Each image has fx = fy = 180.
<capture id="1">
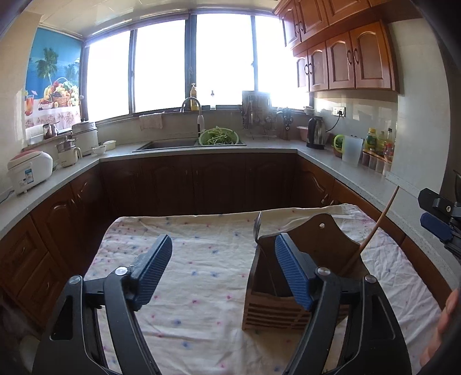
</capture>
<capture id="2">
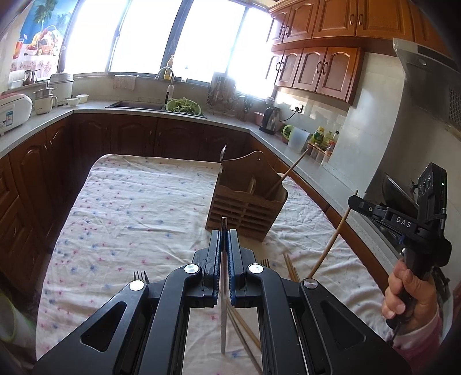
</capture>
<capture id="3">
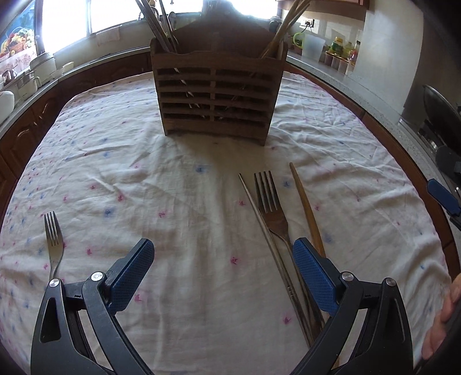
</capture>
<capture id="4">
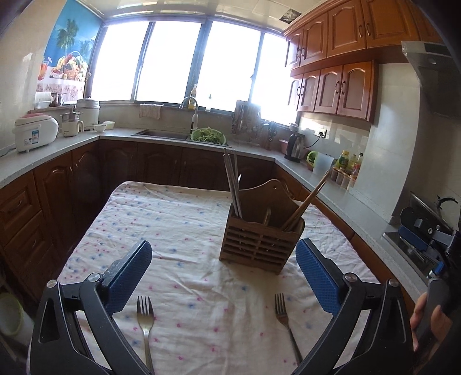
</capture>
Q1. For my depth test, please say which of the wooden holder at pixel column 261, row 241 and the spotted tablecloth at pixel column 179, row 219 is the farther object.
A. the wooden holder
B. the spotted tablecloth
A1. B.

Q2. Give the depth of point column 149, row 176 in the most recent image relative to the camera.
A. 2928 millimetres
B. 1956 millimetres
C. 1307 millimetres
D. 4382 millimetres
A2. C.

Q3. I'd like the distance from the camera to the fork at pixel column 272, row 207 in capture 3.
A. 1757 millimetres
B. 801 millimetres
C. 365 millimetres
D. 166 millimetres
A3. D.

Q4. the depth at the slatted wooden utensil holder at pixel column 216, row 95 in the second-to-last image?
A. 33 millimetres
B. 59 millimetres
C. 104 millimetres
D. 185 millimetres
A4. D.

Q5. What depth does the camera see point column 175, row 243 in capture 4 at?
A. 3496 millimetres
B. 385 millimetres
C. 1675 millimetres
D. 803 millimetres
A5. B.

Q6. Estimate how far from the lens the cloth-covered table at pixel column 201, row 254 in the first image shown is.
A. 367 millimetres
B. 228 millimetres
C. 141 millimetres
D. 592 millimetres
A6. A.

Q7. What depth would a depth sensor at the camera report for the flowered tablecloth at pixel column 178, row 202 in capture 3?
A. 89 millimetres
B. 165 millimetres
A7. B.

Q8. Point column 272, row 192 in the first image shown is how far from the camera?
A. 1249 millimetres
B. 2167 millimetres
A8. A.

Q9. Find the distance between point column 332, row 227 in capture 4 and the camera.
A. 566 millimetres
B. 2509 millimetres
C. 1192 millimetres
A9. A.

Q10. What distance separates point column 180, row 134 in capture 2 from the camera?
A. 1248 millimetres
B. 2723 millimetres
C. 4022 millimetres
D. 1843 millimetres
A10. A.

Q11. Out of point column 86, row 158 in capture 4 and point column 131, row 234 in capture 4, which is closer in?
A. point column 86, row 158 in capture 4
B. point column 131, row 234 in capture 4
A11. B.

